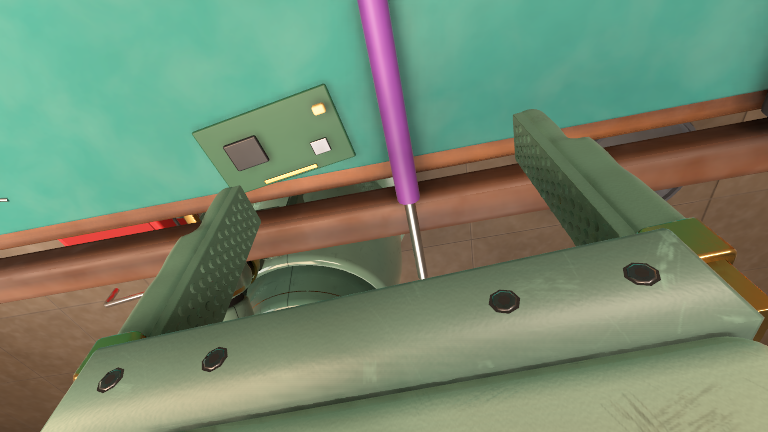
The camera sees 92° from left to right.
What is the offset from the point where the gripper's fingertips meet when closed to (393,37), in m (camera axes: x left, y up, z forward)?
(-0.008, 0.080, 0.052)

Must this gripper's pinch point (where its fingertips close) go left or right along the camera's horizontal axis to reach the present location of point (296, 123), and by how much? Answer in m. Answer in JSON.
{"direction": "left", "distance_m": 0.053}

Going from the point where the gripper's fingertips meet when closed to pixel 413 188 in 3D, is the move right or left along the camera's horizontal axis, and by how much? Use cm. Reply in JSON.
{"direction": "right", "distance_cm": 2.3}

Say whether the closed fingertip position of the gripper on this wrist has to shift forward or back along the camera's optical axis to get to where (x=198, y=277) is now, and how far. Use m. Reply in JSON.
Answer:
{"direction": "back", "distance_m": 0.039}

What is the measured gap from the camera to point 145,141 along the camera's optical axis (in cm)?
24.3

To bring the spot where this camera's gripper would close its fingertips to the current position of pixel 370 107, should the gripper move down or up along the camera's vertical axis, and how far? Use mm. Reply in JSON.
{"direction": "up", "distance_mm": 51}

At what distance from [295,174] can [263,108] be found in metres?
0.05

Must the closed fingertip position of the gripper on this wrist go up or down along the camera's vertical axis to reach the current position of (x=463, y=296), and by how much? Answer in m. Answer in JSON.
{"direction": "down", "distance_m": 0.031}

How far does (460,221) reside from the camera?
275 mm

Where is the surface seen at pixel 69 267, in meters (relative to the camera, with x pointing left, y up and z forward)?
(0.245, -0.040, 0.289)

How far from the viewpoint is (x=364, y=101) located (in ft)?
0.76

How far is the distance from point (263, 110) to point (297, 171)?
0.04 m

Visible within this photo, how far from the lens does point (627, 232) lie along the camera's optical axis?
8.0cm

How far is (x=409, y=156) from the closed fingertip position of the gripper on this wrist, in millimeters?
91

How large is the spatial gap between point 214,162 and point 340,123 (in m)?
0.09

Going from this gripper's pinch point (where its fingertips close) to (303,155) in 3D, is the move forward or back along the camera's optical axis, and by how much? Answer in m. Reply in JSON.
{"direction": "forward", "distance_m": 0.098}

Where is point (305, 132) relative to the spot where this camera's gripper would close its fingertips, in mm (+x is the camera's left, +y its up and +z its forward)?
(48, 36, 89)

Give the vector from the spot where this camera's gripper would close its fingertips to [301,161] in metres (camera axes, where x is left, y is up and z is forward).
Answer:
(0.053, 0.019, 0.101)

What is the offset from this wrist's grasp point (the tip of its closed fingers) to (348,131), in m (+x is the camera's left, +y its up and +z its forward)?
(0.020, 0.038, 0.092)

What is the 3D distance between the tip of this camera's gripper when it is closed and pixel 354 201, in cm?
12.4
